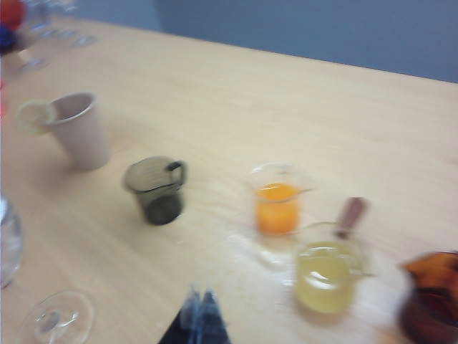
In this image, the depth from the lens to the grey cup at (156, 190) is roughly 0.35 m.
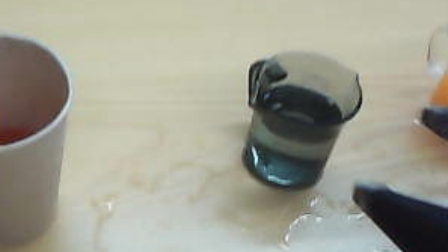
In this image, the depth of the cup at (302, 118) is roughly 0.37 m.
